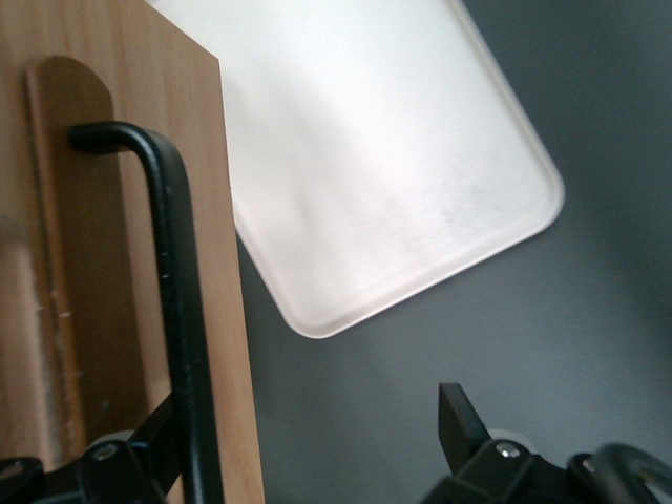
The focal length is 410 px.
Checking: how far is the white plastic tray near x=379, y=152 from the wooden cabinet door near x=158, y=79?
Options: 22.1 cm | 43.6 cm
22.1 cm
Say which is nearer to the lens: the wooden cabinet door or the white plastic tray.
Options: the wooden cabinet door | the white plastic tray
the wooden cabinet door
